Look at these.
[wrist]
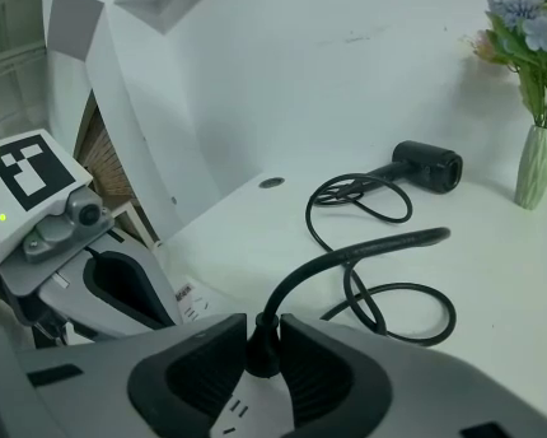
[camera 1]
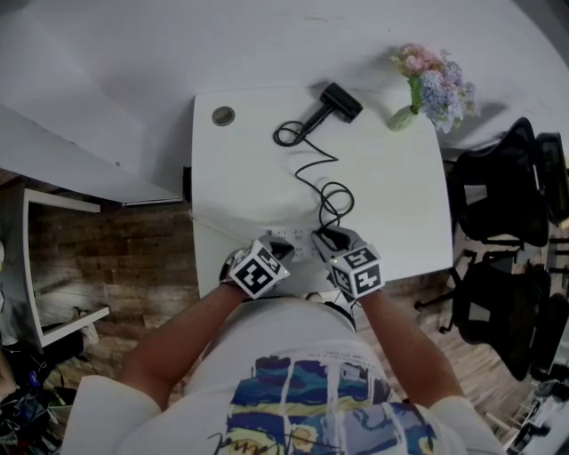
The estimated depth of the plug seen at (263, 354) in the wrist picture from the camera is 10.0 centimetres.
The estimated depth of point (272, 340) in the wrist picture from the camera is 10.1 centimetres.
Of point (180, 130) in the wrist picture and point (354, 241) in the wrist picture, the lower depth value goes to point (354, 241) in the wrist picture.
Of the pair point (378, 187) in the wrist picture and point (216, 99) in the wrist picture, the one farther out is point (216, 99) in the wrist picture.
